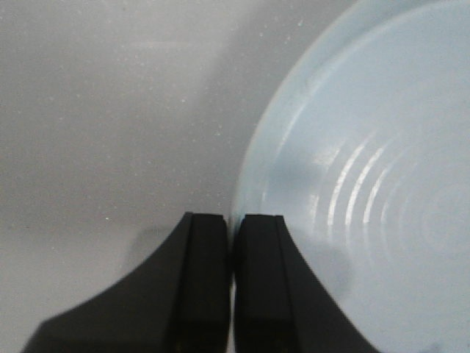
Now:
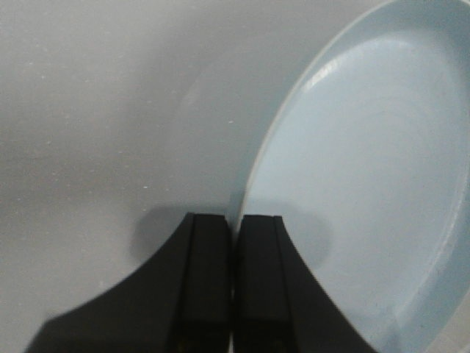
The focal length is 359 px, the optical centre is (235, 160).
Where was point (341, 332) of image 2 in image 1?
on the gripper
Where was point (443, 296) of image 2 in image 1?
out of view
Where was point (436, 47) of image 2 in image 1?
out of view
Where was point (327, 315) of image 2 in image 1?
on the gripper
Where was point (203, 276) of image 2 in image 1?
on the gripper
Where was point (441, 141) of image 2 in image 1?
out of view
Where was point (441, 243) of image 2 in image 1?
out of view
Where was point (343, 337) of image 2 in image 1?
on the gripper
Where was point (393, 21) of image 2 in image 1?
out of view
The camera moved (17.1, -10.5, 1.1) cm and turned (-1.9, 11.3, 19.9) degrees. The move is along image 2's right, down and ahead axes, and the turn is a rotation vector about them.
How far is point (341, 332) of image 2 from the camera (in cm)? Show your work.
In image 1: it moves with the camera, so can't triangulate
Depth ≈ 6.9 cm
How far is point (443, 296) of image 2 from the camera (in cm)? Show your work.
In image 1: out of view, so can't triangulate
Depth ≈ 21.4 cm
